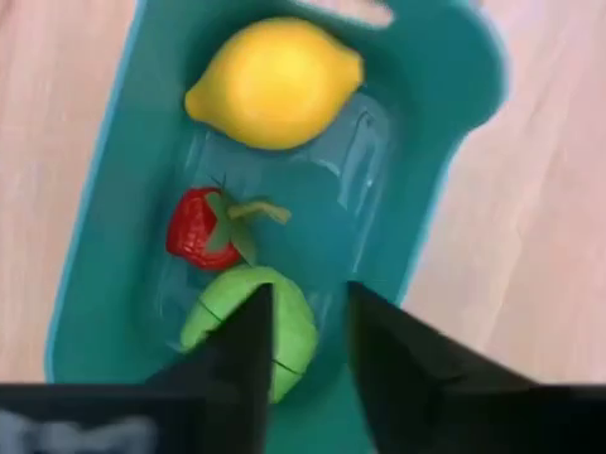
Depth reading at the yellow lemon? Approximately 12.3 cm.
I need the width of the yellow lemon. Approximately 4.1 cm.
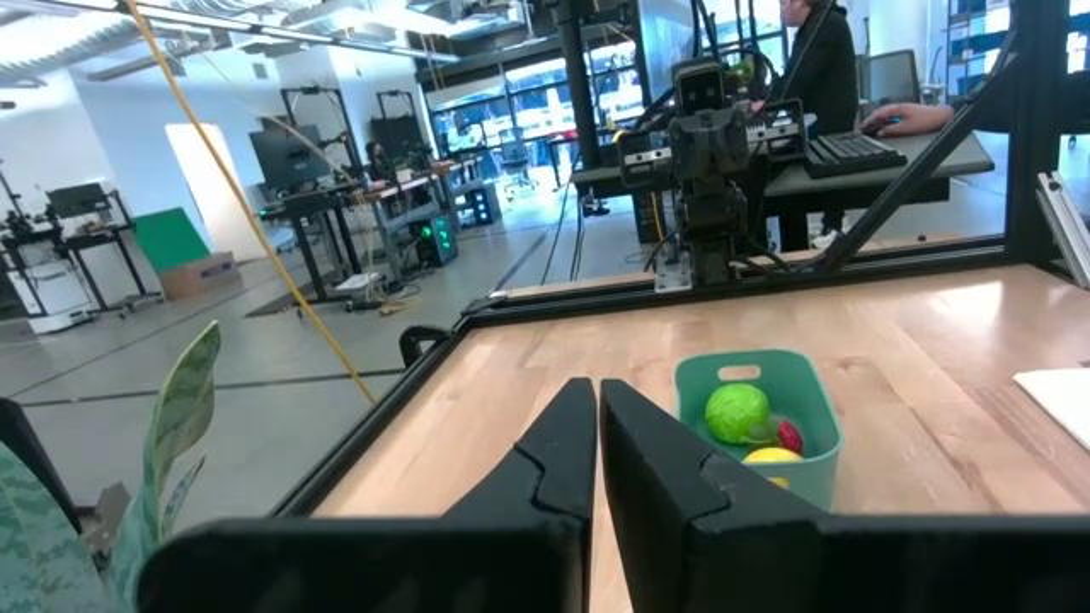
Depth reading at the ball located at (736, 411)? Approximately 40.9 cm.
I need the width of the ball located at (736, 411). Approximately 4.7 cm.
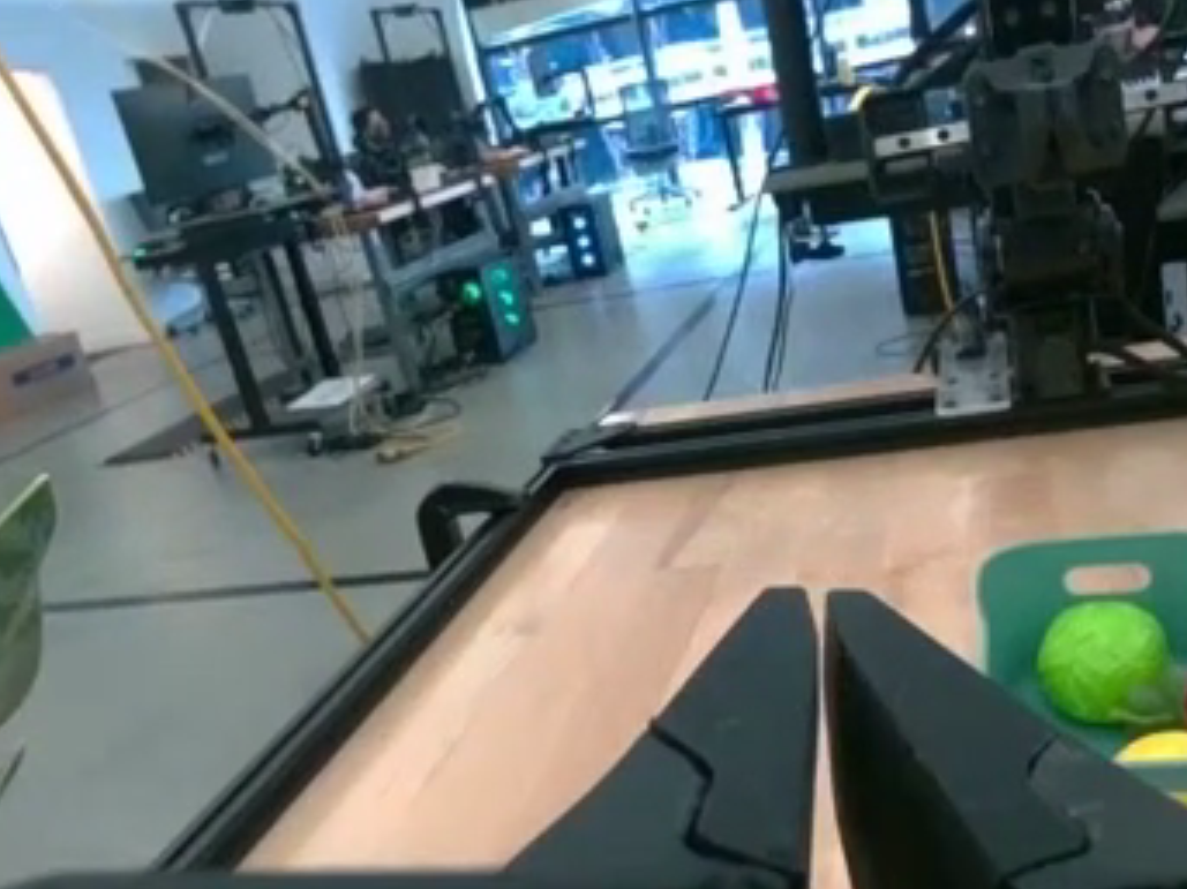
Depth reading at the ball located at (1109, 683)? Approximately 40.5 cm.
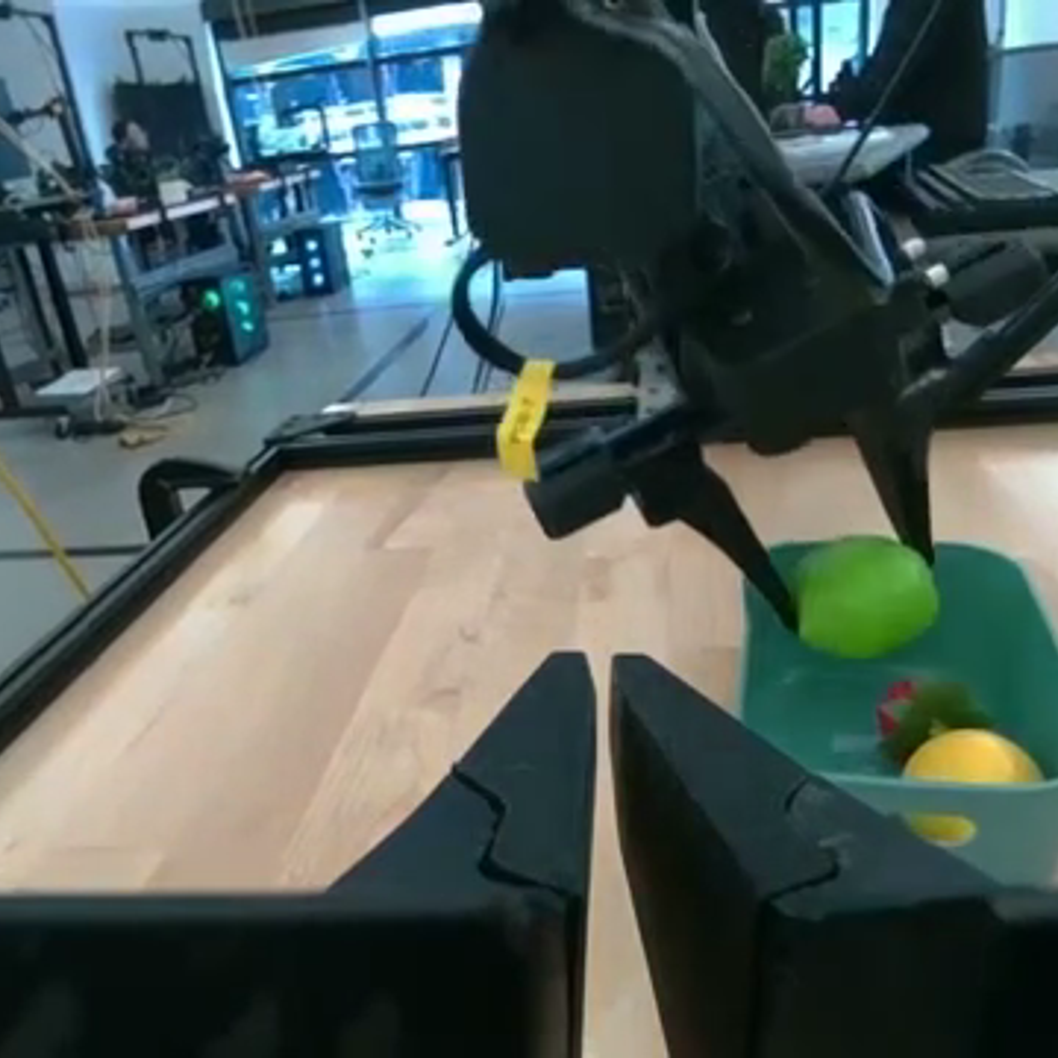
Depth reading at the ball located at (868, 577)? Approximately 32.4 cm.
